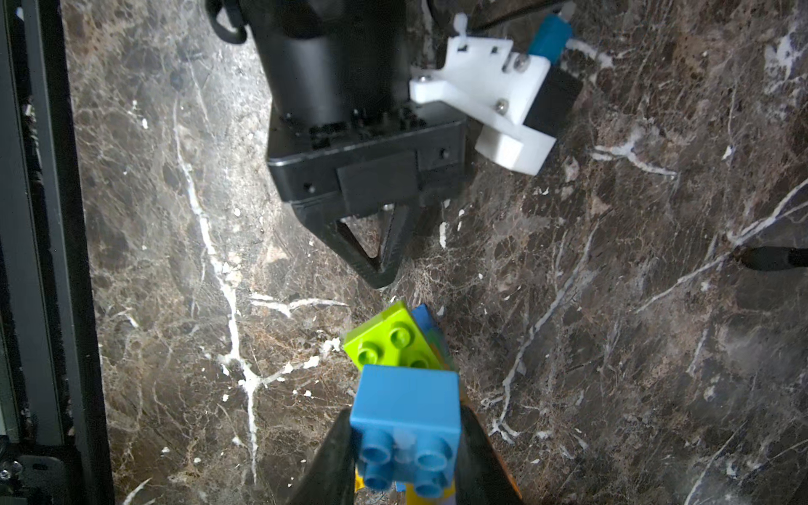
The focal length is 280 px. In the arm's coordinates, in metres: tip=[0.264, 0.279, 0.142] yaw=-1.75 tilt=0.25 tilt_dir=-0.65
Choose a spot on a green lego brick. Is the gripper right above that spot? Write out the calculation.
Green lego brick: pixel (395, 344)
Spot straight below the gripper: (402, 421)
Error right in the image ≈ 0.000 m
Error up in the image ≈ 0.013 m
Image right, in the arm's axes = (cos(yaw), sin(yaw)) = (cos(-1.75), sin(-1.75)) = (-0.178, -0.984)
Image up, in the arm's axes = (-sin(yaw), cos(yaw)) = (0.984, -0.178)
Move = error right * image right + error up * image up = 0.000 * (-0.178, -0.984) + 0.013 * (0.984, -0.178) = (0.013, -0.002) m
Target = tip + move = (0.264, 0.279) + (0.013, -0.002) = (0.277, 0.277) m
Length of the move = sqrt(0.013^2 + (-0.002)^2) = 0.013 m
Lined up (within 0.02 m)? 0.013 < 0.02, so yes
